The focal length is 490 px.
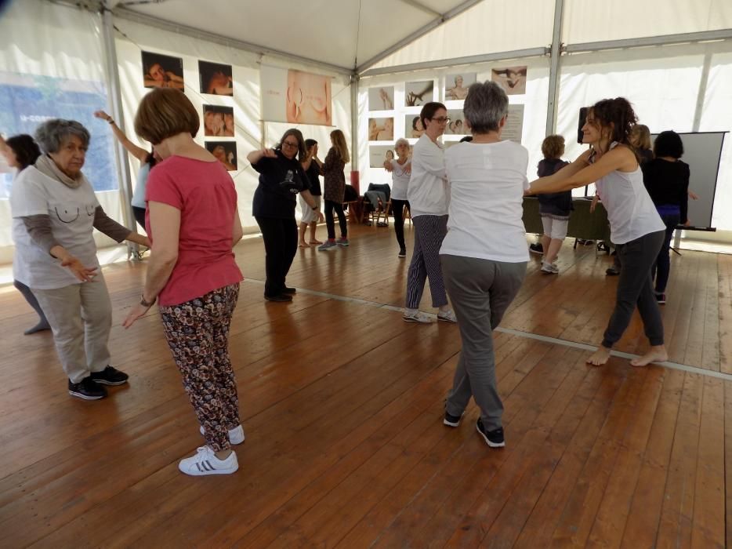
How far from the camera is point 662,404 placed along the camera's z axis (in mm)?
2658

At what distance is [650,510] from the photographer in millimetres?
1848

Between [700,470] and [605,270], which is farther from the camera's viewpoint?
[605,270]

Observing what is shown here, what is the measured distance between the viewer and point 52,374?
303cm

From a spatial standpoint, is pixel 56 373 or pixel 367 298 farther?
pixel 367 298

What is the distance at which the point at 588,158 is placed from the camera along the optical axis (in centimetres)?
272

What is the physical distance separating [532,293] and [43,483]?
4109 mm

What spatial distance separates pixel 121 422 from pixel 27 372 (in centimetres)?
107

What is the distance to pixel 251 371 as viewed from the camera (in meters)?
3.06

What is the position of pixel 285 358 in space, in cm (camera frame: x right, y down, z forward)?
(-54, 56, 326)

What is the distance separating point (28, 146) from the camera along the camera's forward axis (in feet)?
9.27

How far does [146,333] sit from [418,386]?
218cm

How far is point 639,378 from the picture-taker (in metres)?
2.96

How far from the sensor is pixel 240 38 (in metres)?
7.42

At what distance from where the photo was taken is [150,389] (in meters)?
2.83

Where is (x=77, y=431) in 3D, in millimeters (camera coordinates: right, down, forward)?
(-1422, 774, 2393)

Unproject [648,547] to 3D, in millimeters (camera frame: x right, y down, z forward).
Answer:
(972, 940, 1672)

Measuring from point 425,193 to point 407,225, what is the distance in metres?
5.97

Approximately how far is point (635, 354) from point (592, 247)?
434 cm

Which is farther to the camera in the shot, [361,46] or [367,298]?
[361,46]

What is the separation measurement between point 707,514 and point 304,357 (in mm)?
2254

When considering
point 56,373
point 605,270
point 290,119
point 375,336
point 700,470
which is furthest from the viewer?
point 290,119

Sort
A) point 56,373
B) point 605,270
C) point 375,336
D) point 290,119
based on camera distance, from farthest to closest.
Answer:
point 290,119 > point 605,270 > point 375,336 > point 56,373
